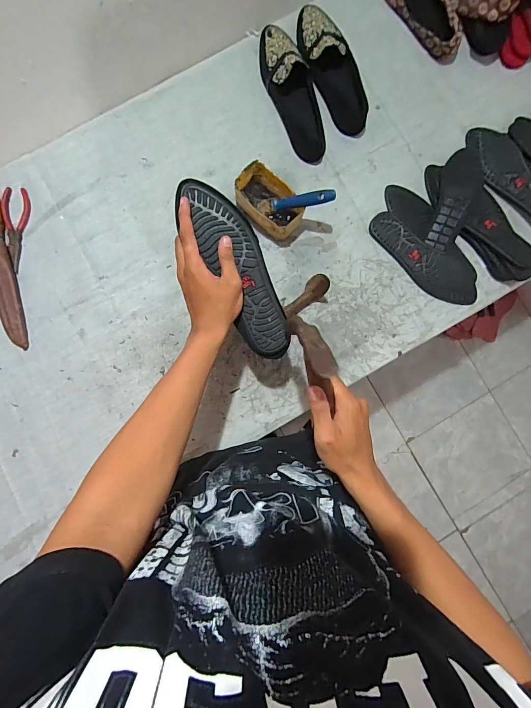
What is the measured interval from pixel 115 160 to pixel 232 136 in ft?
0.75

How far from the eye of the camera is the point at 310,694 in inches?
7.53

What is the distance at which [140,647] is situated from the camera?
8.12 inches

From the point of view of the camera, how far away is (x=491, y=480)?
1.45m

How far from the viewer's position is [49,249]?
2.177 ft

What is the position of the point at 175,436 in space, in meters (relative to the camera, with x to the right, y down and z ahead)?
(-0.098, 0.090, 0.389)

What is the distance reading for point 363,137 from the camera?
703 mm

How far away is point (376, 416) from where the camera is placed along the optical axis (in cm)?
144.8

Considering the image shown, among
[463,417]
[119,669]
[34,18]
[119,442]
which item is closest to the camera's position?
[119,669]

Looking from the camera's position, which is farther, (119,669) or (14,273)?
(14,273)

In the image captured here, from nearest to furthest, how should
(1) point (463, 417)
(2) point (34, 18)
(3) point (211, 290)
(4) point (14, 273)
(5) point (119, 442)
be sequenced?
(5) point (119, 442) → (3) point (211, 290) → (2) point (34, 18) → (4) point (14, 273) → (1) point (463, 417)

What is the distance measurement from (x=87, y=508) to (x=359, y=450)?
287mm

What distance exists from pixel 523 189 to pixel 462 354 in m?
0.92

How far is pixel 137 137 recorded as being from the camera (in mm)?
685

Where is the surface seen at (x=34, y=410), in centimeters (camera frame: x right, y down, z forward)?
(-42.2, 10.3, 65.2)

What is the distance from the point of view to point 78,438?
651 mm

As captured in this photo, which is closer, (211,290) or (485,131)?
(211,290)

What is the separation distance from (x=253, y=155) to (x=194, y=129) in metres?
0.12

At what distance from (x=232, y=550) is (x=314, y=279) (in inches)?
17.67

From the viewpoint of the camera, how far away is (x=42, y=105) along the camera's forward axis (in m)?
0.60

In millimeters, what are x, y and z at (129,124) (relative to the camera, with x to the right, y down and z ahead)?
(-260, -440, 684)

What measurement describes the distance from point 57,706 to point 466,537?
1640 mm

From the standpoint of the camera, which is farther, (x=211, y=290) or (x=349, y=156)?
(x=349, y=156)
